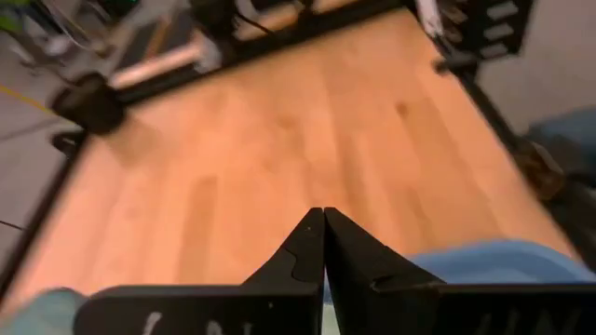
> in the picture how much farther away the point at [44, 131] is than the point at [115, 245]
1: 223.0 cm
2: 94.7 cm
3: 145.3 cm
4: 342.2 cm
1
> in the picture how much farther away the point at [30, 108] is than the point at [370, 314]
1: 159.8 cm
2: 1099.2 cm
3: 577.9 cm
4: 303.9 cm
4
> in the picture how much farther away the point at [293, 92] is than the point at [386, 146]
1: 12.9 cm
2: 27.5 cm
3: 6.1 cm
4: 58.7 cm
1
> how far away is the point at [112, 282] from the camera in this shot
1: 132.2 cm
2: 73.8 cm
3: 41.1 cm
3
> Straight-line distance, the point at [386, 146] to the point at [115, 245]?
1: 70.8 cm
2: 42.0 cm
2
